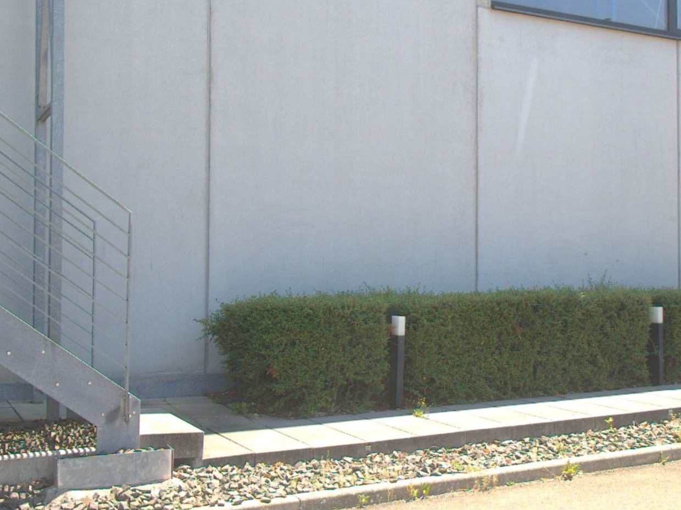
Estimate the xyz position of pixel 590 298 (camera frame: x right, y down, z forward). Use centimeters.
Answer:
(231, 38, 819)

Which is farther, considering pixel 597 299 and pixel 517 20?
pixel 517 20

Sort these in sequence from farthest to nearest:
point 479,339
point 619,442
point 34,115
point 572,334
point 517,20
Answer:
point 517,20
point 572,334
point 479,339
point 34,115
point 619,442

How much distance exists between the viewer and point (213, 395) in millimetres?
7612

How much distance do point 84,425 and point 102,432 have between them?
276 mm

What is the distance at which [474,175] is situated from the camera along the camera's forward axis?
9067 mm

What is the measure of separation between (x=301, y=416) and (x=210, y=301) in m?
1.47

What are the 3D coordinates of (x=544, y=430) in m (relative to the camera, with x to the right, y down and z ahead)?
(1.52, 1.25, 6.63)

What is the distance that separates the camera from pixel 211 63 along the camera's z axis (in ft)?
25.6

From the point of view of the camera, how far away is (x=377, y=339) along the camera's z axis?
7131 millimetres

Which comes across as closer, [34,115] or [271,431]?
[34,115]

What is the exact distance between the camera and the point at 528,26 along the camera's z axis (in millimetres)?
9390

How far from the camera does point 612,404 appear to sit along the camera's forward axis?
7.27 meters

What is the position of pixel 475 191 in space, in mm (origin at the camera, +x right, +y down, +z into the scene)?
(1390, -623, 9100)

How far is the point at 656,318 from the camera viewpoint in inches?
341

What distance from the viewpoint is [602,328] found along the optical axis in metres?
8.20

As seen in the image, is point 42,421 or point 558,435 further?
point 558,435

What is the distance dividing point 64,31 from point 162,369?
9.07 feet

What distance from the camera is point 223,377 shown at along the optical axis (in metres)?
7.78

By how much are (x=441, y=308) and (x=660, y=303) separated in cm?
259

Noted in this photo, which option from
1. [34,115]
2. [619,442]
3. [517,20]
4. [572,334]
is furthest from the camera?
[517,20]

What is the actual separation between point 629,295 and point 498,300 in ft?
5.09

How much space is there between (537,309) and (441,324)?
1038 millimetres
